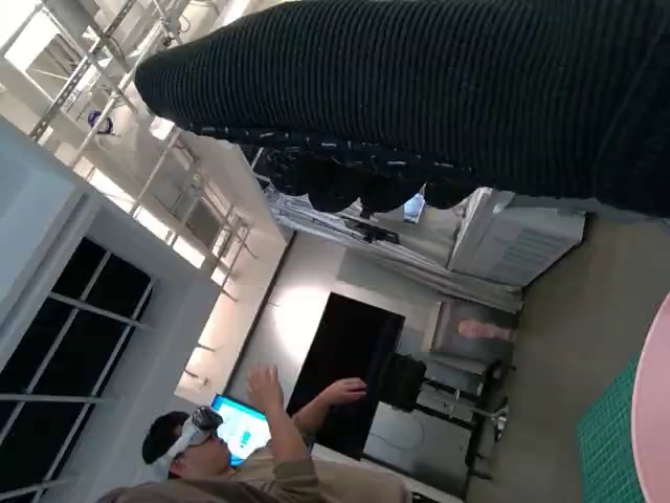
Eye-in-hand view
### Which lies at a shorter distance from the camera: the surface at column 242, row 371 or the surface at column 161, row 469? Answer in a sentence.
The surface at column 161, row 469 is nearer the lens.

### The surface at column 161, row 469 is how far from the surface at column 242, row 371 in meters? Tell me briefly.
Best guess: 2.72 m.

